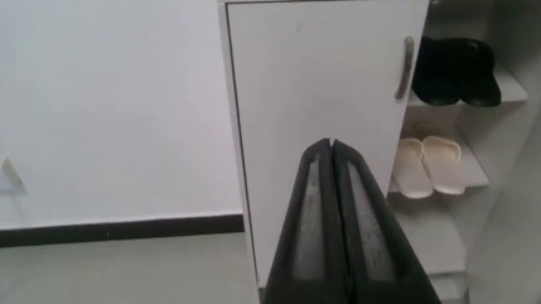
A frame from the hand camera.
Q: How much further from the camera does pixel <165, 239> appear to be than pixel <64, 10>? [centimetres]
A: 39.1 centimetres.
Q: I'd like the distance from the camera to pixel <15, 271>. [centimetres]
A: 109.6 centimetres.
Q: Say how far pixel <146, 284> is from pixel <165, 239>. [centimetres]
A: 13.7 centimetres.
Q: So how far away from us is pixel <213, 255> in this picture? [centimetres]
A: 110.5 centimetres.
